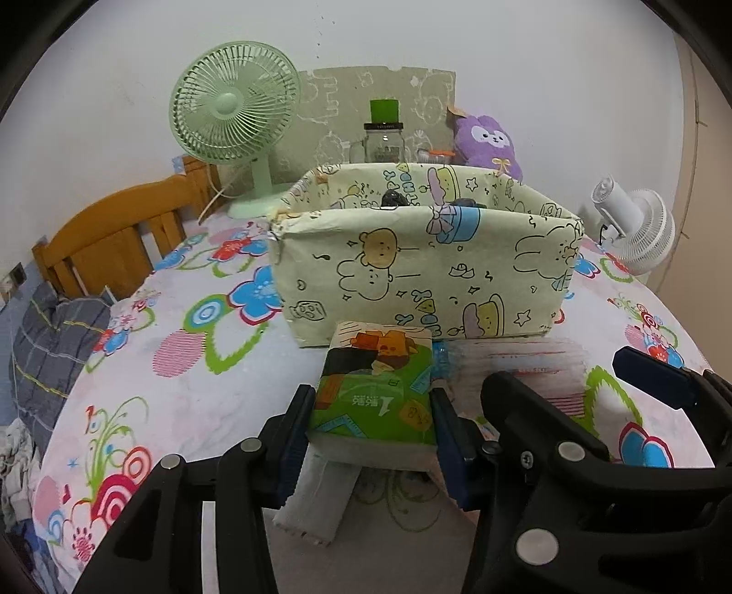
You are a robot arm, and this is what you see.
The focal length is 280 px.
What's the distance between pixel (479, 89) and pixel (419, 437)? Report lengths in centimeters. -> Pixel (479, 89) and pixel (419, 437) sit about 71.8 centimeters from each other.
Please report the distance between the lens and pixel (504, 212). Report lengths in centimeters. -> From where the picture was taken, pixel (504, 212) is about 13.1 centimeters away.
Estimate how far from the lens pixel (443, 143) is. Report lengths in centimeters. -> Pixel (443, 143) has a depth from the camera of 54.5 centimeters.
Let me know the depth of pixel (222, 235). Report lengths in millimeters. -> The distance between the lens and pixel (222, 235) is 392 millimeters.
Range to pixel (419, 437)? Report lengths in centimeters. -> Pixel (419, 437) lies at roughly 9.5 centimeters from the camera.
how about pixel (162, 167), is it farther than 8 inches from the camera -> yep
